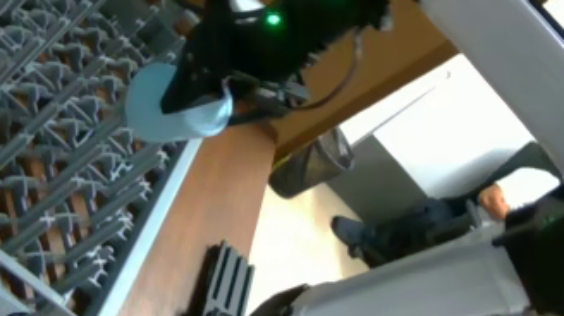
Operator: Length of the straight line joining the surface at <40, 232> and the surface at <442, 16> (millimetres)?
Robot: 397 millimetres
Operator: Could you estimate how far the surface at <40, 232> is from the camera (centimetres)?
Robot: 52.2 centimetres
